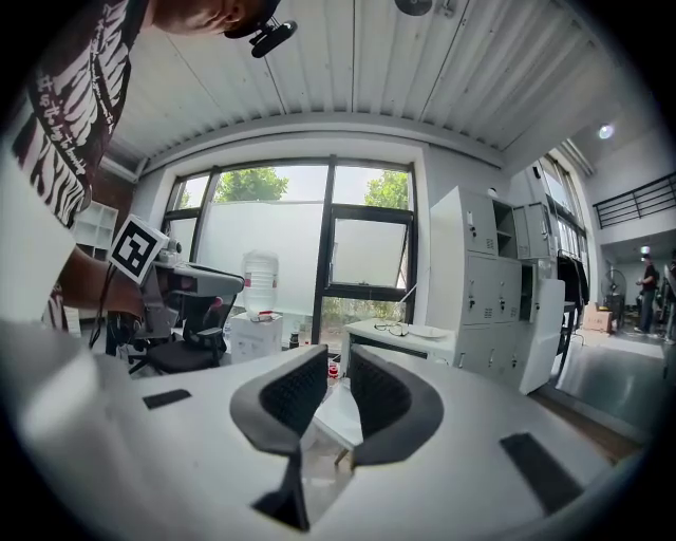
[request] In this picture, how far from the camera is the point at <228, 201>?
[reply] 1.72 m
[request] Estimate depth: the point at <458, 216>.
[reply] 0.85 m
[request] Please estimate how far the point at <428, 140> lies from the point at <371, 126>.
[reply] 0.63 m
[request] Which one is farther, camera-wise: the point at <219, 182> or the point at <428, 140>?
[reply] the point at <219, 182>
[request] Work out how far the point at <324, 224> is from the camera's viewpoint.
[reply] 1.54 m
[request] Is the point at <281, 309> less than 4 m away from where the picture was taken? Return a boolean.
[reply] true
